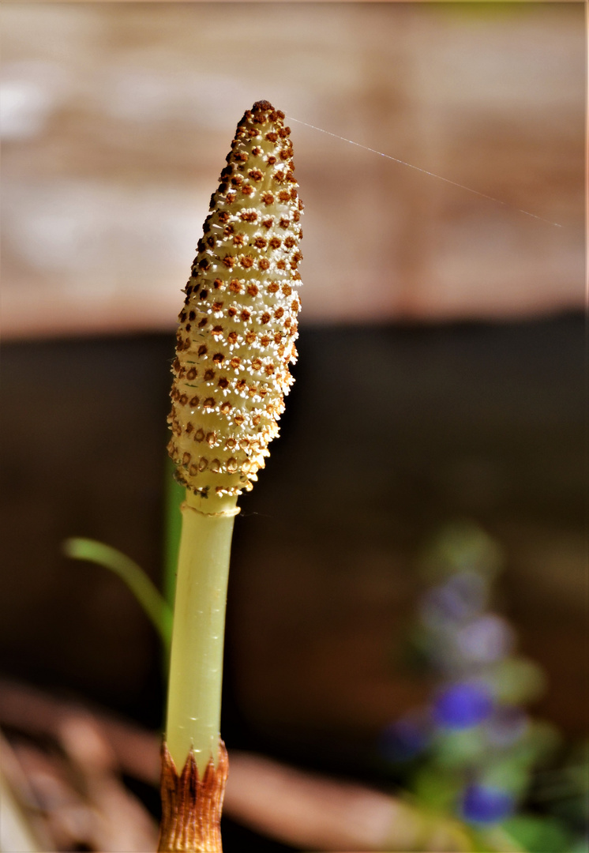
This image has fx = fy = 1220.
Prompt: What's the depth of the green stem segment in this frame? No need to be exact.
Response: about 130 mm

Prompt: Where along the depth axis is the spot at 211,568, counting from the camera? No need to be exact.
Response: about 130 mm

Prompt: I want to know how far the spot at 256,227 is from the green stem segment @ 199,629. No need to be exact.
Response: about 43 mm

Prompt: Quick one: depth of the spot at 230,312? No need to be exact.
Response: about 121 mm

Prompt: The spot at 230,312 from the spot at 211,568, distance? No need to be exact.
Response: about 28 mm

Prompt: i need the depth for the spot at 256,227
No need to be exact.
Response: about 121 mm

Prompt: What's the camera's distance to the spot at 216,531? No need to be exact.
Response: about 130 mm

